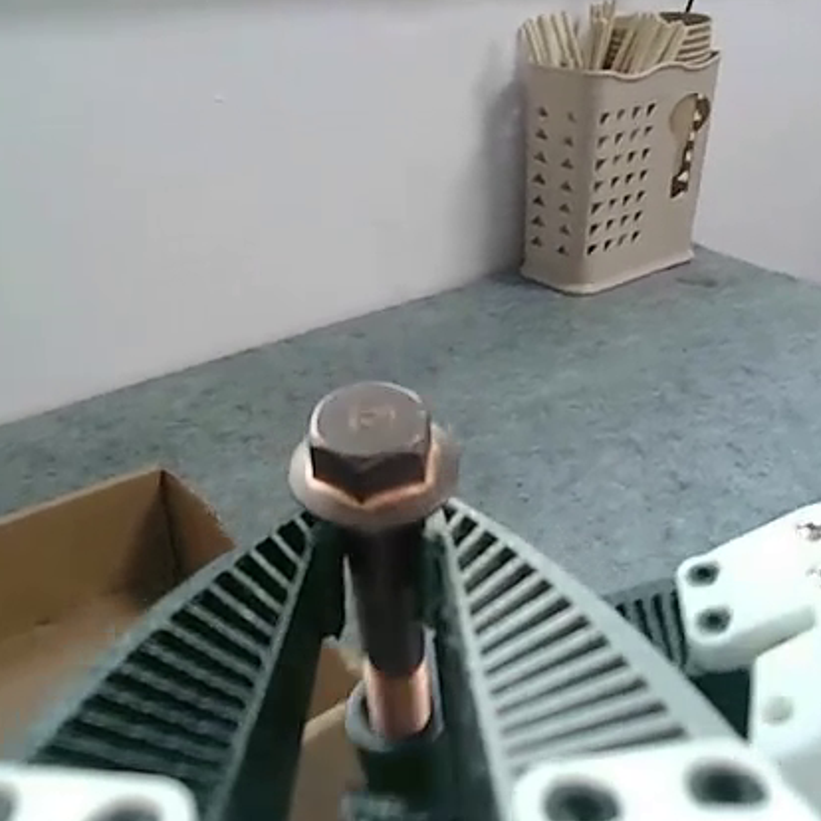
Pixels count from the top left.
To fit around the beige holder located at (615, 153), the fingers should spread 0.132 metres.
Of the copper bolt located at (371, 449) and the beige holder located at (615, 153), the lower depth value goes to the copper bolt.
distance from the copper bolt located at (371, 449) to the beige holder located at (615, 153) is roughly 0.557 metres
